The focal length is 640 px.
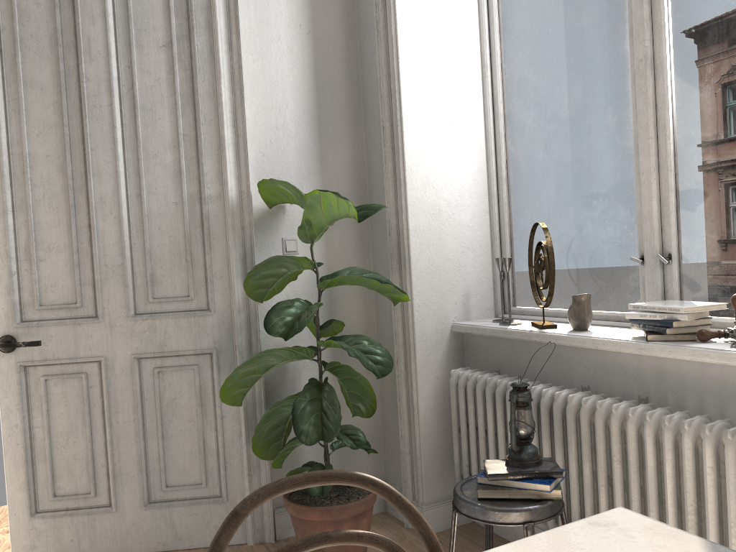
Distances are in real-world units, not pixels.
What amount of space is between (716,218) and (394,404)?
5.31 ft

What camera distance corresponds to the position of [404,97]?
9.34 ft

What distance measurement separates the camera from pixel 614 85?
243 centimetres

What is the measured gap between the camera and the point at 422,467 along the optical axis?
2.89 meters

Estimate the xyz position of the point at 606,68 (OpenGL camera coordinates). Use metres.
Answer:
(0.92, 0.82, -2.46)

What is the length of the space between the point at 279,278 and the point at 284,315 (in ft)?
1.10

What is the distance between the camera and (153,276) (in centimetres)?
286

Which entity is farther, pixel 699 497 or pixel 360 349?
pixel 360 349

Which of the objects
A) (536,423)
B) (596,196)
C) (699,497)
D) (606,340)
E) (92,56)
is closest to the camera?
(699,497)

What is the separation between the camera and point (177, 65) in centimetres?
283

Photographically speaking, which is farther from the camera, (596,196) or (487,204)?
(487,204)

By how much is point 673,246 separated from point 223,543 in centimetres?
190

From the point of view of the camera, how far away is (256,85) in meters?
2.91

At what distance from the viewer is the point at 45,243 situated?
282cm

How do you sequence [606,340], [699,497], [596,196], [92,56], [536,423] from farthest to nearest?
1. [92,56]
2. [596,196]
3. [536,423]
4. [606,340]
5. [699,497]

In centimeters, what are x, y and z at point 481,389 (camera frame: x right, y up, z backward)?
(47, -45, -262)

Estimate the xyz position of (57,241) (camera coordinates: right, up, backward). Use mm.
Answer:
(-1376, 179, -2822)

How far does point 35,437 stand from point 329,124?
1958mm

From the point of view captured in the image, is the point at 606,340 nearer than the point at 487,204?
Yes

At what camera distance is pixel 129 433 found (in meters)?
2.85

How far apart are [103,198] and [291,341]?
105cm

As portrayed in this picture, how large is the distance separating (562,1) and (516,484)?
1943 mm

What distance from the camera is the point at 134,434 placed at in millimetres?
2849
